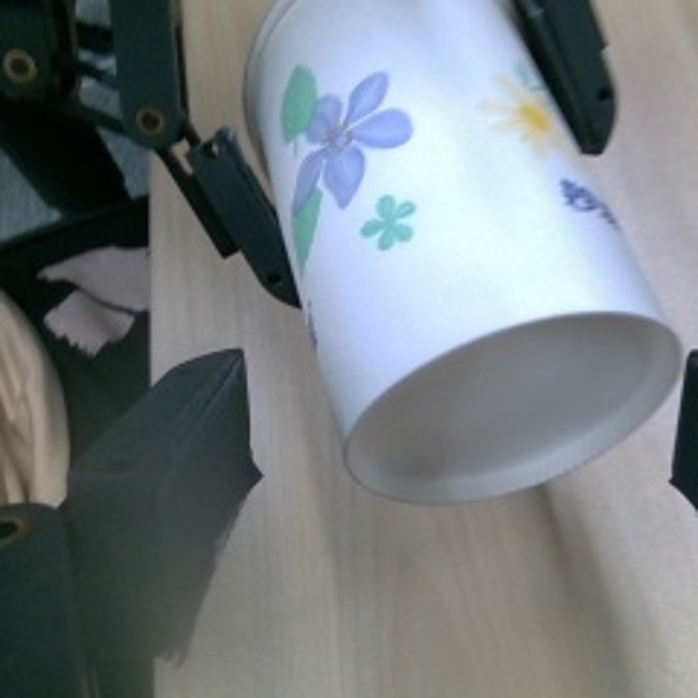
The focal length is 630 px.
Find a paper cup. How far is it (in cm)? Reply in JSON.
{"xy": [498, 350], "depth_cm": 8.5}
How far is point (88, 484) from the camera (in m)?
0.06
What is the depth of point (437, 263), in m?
0.08
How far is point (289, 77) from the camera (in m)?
0.11
